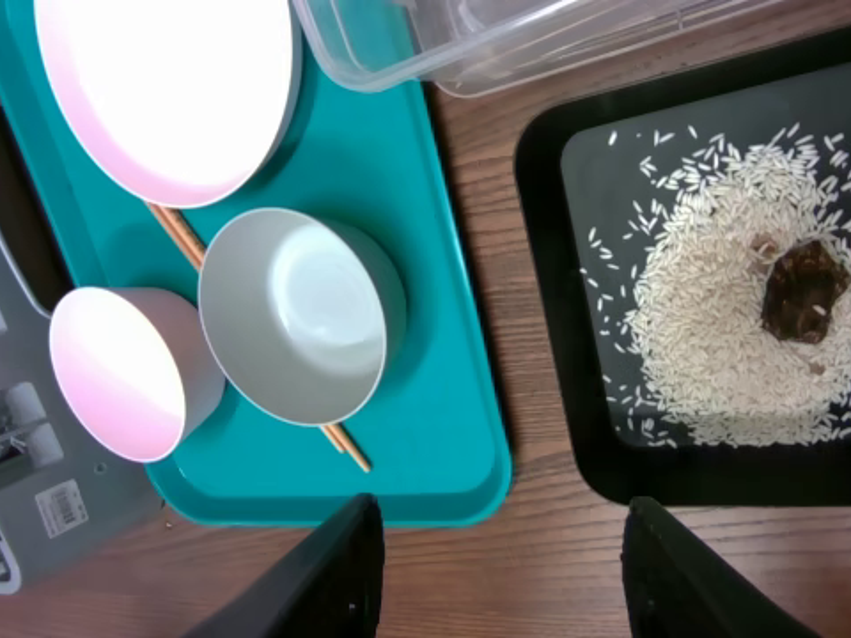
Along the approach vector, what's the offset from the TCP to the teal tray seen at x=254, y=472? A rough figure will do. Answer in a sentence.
The approach depth from the fingertips to the teal tray is about 259 mm.
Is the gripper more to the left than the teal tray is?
No
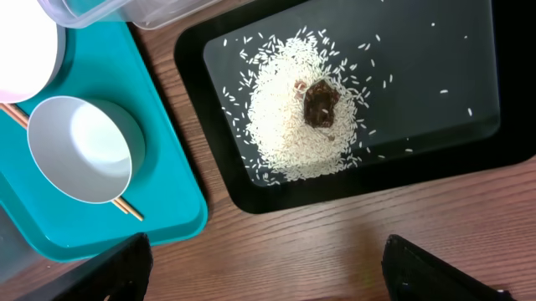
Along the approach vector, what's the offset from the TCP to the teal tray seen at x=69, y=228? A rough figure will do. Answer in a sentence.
The approach depth from the fingertips to the teal tray seen at x=69, y=228 is about 236 mm.
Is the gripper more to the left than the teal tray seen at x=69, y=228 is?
No
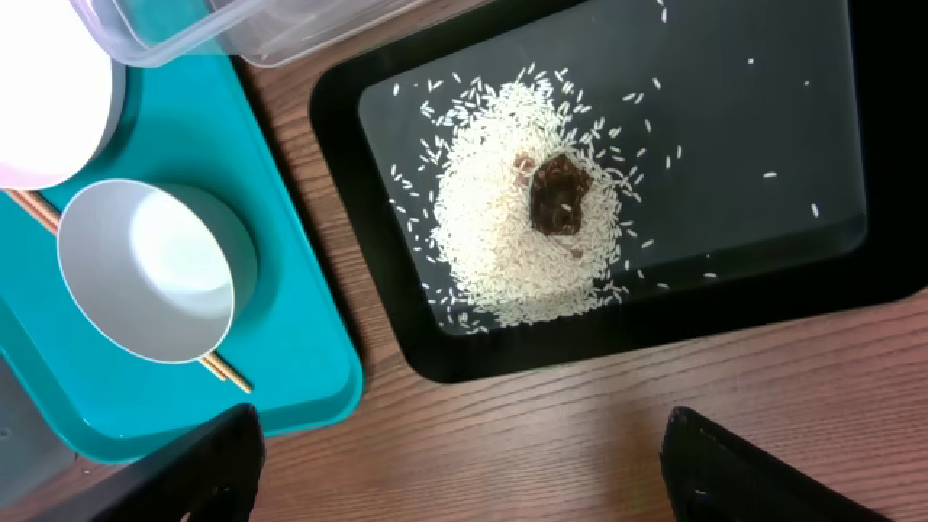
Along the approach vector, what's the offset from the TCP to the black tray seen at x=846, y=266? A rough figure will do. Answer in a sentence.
The approach depth from the fingertips to the black tray seen at x=846, y=266 is about 154 mm.
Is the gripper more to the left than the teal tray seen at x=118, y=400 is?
No
